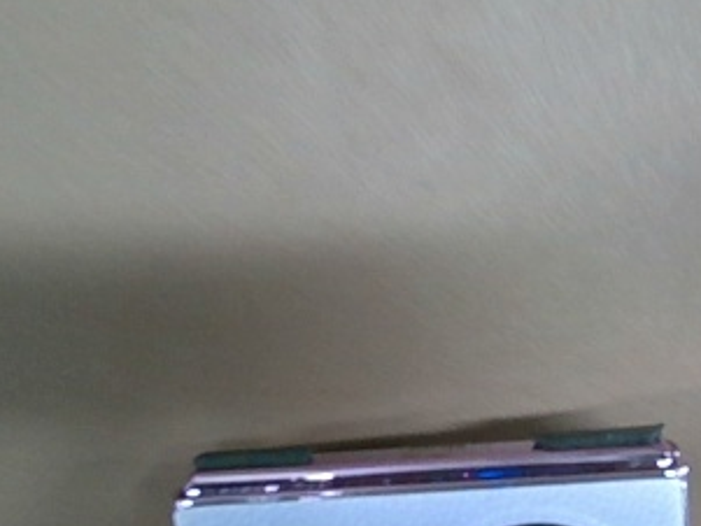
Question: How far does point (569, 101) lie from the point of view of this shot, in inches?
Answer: 6.1 in.

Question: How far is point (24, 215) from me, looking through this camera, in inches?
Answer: 6.1 in.

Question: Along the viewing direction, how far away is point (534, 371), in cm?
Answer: 16.0 cm.

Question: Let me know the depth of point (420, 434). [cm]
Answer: 16.1 cm.

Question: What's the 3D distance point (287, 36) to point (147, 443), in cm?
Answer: 7.2 cm.

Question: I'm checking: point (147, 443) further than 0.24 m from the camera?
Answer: No.

